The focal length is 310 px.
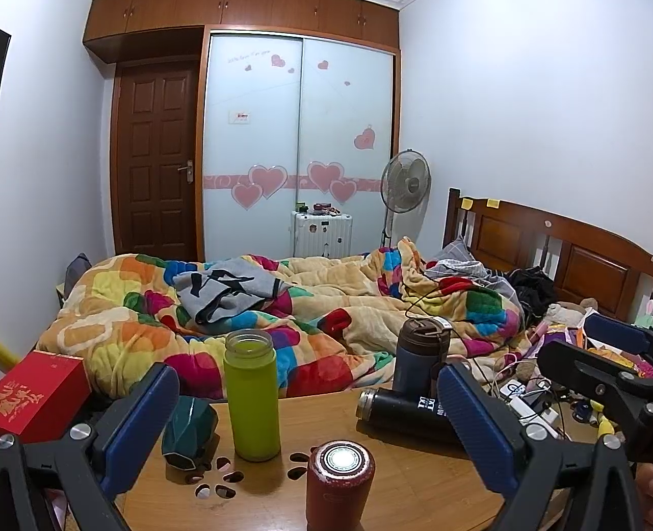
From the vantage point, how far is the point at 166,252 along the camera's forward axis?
263.5 centimetres

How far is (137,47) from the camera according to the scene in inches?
69.24

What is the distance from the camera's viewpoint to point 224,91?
1914 mm

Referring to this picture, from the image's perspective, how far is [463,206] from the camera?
1.704 metres

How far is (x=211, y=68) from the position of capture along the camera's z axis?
1.825 metres

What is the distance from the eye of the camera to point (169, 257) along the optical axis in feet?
8.719

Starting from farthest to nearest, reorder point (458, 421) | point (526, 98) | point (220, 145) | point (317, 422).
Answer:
point (220, 145) > point (526, 98) > point (317, 422) > point (458, 421)

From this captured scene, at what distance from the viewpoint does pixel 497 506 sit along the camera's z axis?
27.0 centimetres

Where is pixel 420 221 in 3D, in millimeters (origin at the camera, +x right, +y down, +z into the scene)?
(687, -324, 2201)

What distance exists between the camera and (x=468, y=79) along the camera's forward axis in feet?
4.998

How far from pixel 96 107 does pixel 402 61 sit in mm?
2621

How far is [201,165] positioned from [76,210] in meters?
1.048

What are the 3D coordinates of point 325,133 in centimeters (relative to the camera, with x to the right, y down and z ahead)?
(0.1, -99.4, 222.0)

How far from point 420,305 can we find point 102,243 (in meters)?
2.675

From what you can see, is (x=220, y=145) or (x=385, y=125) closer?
(x=220, y=145)

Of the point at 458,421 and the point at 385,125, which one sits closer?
the point at 458,421

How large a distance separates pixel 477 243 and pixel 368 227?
41.41 inches

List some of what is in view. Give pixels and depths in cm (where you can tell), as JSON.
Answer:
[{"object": "colourful blanket", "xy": [309, 324]}, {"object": "teal faceted cup", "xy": [188, 431], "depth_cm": 32.4}, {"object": "round wooden table", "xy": [411, 517], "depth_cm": 27.1}, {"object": "red cup", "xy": [339, 487], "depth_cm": 20.8}, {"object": "green bottle", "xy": [252, 395], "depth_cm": 32.2}, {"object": "red box", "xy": [28, 395]}]
